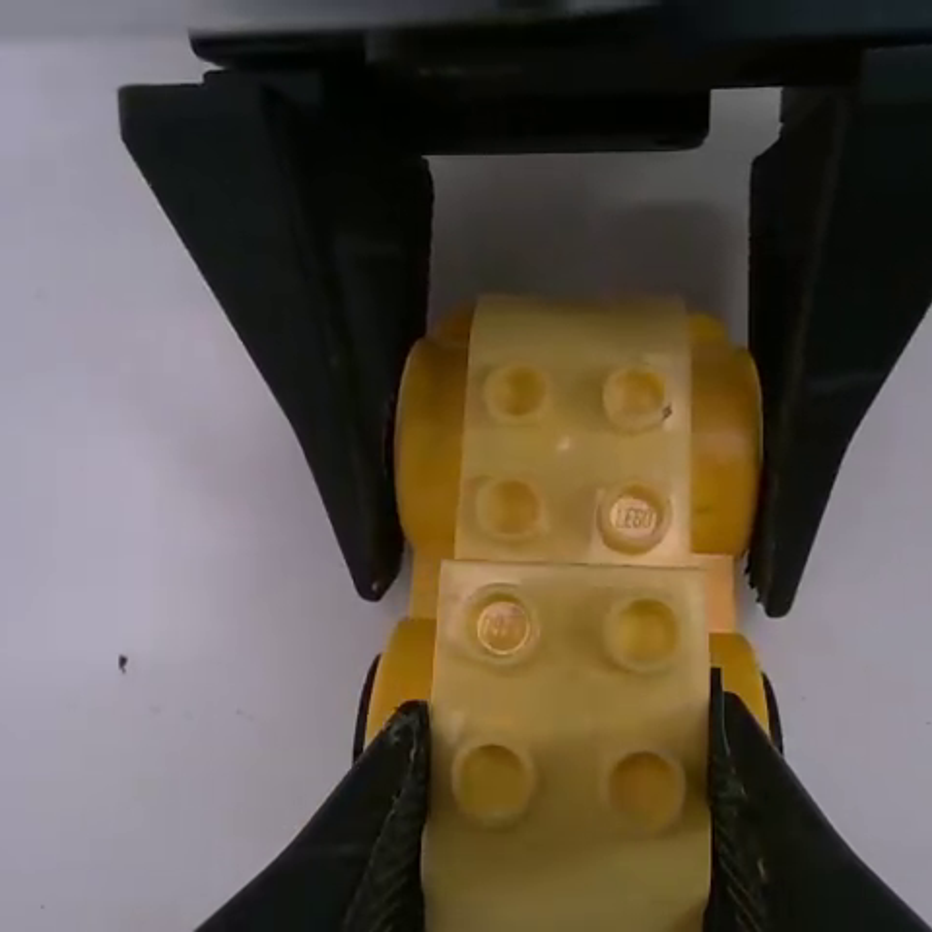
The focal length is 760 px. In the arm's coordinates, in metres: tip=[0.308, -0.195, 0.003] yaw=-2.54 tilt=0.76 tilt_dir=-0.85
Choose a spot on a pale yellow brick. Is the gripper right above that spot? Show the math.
Pale yellow brick: at (573, 835)
Spot straight below the gripper: (566, 737)
Offset right in the picture ≈ 0.006 m
Offset up in the picture ≈ -0.005 m
Picture right, in the arm's axes = (cos(yaw), sin(yaw)) = (cos(-2.54), sin(-2.54)) = (-0.824, -0.566)
Picture up, in the arm's axes = (-sin(yaw), cos(yaw)) = (0.566, -0.824)
Move = offset right × picture right + offset up × picture up = 0.006 × (-0.824, -0.566) + (-0.005) × (0.566, -0.824) = (-0.008, 0.001) m
Target = tip + move = (0.308, -0.195) + (-0.008, 0.001) = (0.300, -0.194) m
Length of the move = √((-0.008)² + 0.001²) = 0.008 m
Lined up (within 0.02 m)? 0.008 < 0.02, so yes
